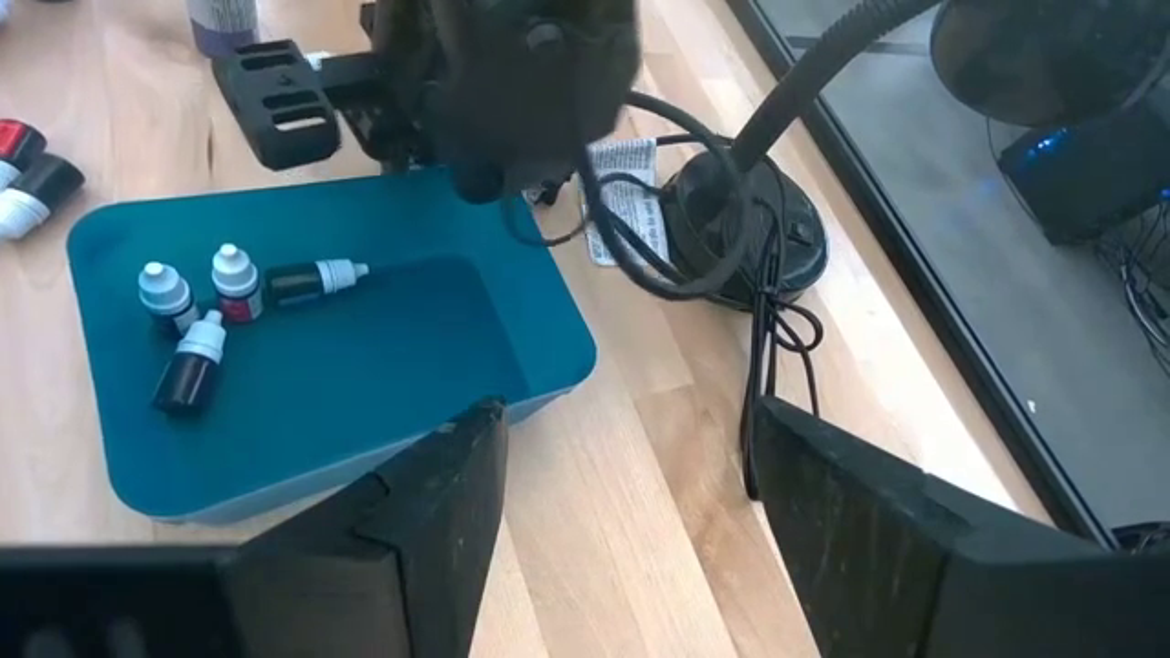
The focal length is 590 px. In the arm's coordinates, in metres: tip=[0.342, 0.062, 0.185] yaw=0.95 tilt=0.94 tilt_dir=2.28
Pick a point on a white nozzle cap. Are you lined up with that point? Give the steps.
White nozzle cap: pixel (165, 291)
Going straight down, the gripper lands at: (476, 581)
Offset right in the picture ≈ -0.147 m
Offset up in the picture ≈ 0.099 m
Picture right, in the arm's axes = (cos(yaw), sin(yaw)) = (cos(0.95), sin(0.95)) = (0.582, 0.813)
Picture up, in the arm's axes = (-sin(yaw), cos(yaw)) = (-0.813, 0.582)
Move = offset right × picture right + offset up × picture up = -0.147 × (0.582, 0.813) + 0.099 × (-0.813, 0.582) = (-0.166, -0.062) m
Goal = tip + move = (0.342, 0.062) + (-0.166, -0.062) = (0.176, 0.000) m
Distance to move = √((-0.166)² + (-0.062)²) = 0.177 m
Lined up (within 0.02 m)? 0.177 ≥ 0.02, so no
